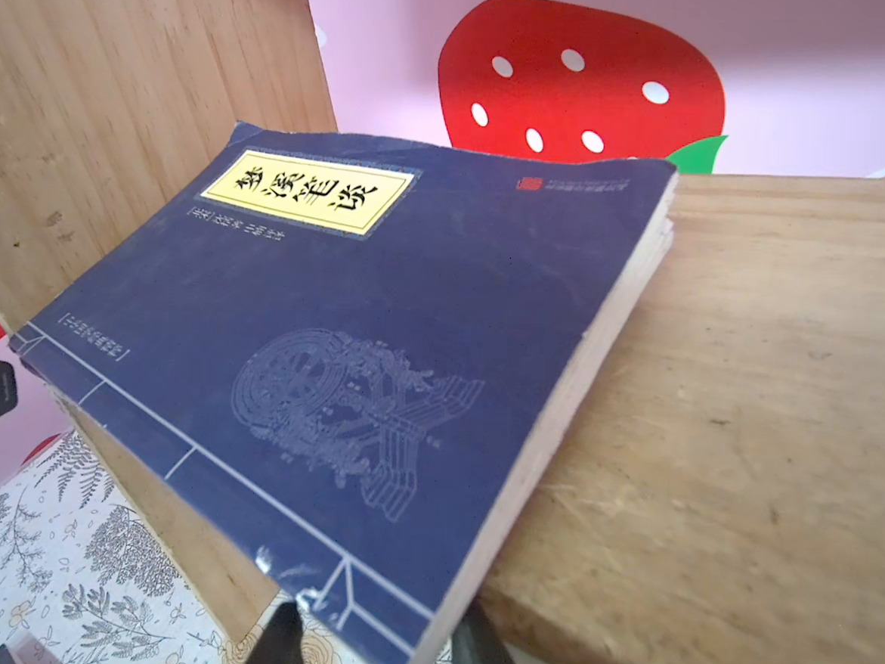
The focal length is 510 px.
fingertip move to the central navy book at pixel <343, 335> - Left by 0.3 inches / up by 1.3 inches / forward by 2.1 inches
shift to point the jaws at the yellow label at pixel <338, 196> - Left by 0.4 inches / up by 2.0 inches
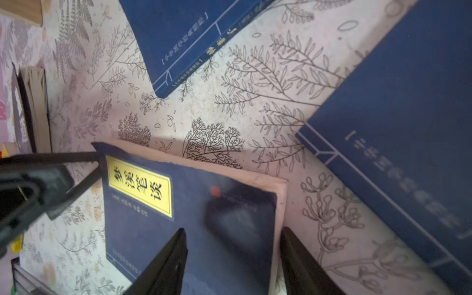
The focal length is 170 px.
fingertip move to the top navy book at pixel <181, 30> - Left by 1.4 inches / up by 4.0 inches / forward by 3.1 inches
